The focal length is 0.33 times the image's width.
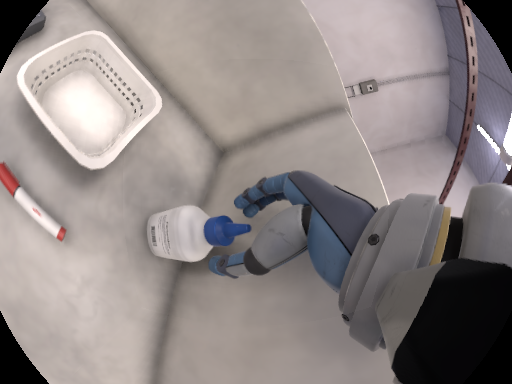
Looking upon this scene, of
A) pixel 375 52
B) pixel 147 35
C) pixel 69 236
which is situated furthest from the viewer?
pixel 375 52

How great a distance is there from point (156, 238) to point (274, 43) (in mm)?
339

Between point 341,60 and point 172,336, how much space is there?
2.03 meters

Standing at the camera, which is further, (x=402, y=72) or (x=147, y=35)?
(x=402, y=72)

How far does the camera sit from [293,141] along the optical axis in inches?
11.16

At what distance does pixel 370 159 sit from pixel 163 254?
28.9cm

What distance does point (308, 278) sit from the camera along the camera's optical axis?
0.461 feet

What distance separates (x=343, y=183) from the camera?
18.1 cm

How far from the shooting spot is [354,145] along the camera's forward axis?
0.664 feet

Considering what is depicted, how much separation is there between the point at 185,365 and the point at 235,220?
0.23 meters

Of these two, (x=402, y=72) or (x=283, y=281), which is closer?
(x=283, y=281)

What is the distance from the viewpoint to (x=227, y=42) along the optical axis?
0.667ft

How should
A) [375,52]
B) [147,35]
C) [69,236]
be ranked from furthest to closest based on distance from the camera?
[375,52] > [147,35] > [69,236]

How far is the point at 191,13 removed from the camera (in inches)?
6.09

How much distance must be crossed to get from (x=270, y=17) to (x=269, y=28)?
0.80 inches

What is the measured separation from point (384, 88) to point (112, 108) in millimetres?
2162

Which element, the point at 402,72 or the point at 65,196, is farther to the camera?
the point at 402,72

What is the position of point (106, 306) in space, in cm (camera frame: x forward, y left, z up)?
(12.3, 19.5, -14.9)

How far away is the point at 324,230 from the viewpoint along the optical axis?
6.4 centimetres

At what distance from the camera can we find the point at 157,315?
180mm

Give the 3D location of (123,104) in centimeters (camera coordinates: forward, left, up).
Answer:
(19.2, 21.6, 14.3)

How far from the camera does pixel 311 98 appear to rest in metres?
0.27

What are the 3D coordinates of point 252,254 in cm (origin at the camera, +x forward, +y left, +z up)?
(9.1, 0.2, -3.5)
